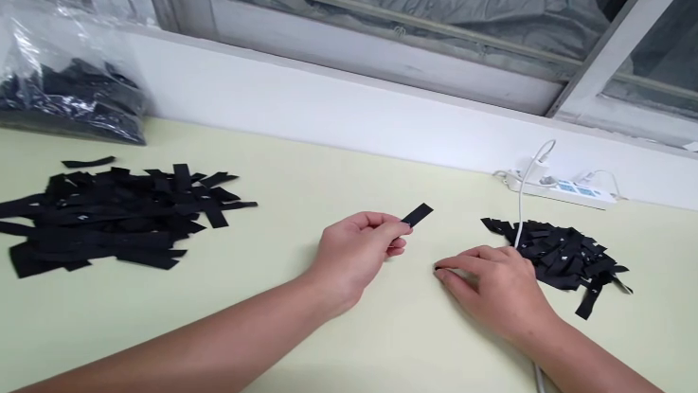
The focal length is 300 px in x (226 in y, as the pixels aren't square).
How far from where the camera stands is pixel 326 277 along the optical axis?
0.235 metres

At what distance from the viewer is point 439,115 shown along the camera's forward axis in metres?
0.548

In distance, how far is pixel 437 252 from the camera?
14.28 inches

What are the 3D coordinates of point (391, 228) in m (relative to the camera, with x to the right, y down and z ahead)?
(0.038, 0.039, 0.273)

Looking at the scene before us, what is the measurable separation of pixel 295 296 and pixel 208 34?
2.052 feet

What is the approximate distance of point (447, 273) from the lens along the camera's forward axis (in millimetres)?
304

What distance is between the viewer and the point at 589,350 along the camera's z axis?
0.187m

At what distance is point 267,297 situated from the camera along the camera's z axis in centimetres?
22.5

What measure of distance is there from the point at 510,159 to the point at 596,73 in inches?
9.44

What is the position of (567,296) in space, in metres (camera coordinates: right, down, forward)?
(0.258, 0.157, 0.300)

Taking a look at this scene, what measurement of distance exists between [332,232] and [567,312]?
11.31 inches

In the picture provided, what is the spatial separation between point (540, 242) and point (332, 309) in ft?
0.929

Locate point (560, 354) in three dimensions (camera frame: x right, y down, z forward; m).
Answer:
(0.162, 0.163, 0.189)

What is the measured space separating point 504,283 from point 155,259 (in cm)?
32.1

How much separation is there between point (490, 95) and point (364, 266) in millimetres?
558

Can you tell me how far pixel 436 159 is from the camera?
564 mm

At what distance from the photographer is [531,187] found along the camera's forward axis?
1.711 ft

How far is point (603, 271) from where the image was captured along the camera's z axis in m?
0.329
